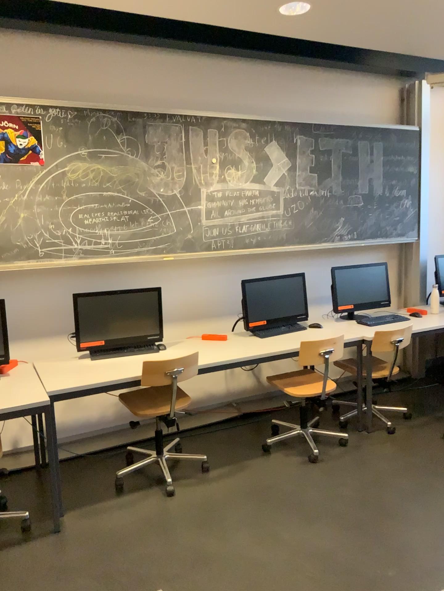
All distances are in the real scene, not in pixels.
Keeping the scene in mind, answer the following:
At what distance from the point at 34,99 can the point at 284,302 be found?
227 centimetres

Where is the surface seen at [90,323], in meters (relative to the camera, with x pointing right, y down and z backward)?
(-0.86, 0.23, -3.23)

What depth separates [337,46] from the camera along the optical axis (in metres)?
3.69

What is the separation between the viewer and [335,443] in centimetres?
345

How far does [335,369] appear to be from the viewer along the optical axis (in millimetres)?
4297

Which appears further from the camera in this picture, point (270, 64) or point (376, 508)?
point (270, 64)

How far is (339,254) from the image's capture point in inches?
174

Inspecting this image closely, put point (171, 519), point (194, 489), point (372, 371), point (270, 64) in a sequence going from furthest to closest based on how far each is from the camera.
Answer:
point (270, 64) → point (372, 371) → point (194, 489) → point (171, 519)

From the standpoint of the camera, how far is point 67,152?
3.18 m

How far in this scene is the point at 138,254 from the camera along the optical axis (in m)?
3.45

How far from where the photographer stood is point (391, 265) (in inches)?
182

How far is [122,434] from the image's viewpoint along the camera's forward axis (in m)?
3.58

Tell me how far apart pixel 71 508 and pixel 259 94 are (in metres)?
3.31

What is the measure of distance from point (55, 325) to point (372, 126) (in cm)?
313

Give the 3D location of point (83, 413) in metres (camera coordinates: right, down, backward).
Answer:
(-1.05, 0.94, -3.74)

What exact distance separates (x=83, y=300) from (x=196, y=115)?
1.59m

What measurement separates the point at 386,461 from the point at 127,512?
165cm

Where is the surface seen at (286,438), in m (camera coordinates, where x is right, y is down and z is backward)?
(0.47, 1.06, -3.49)

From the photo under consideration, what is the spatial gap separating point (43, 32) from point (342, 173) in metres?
2.50

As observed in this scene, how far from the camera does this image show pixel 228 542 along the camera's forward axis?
7.98 feet

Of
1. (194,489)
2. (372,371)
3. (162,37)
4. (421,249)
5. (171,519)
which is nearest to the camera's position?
(171,519)

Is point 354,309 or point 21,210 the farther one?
point 354,309

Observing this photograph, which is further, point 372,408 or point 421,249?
point 421,249
